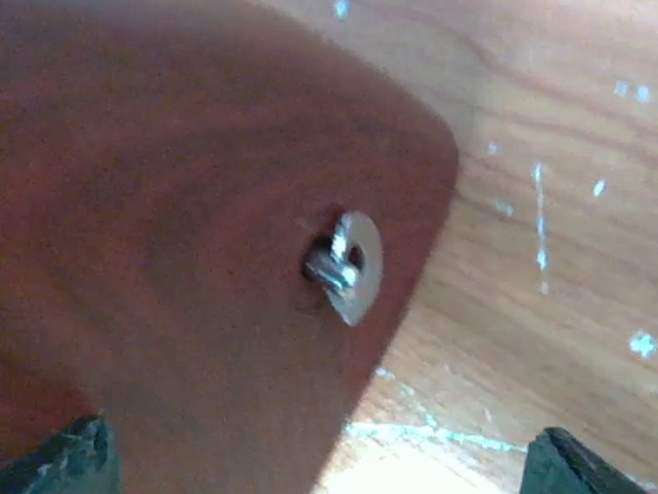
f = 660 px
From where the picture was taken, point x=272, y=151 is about 9.6 centimeters away.
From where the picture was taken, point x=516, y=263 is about 13.6 centimeters away.
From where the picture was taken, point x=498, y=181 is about 14.1 centimeters away.
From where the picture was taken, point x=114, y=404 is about 9.4 centimeters away.
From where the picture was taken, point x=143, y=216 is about 8.5 centimeters away.
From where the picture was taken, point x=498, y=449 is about 13.3 centimeters away.
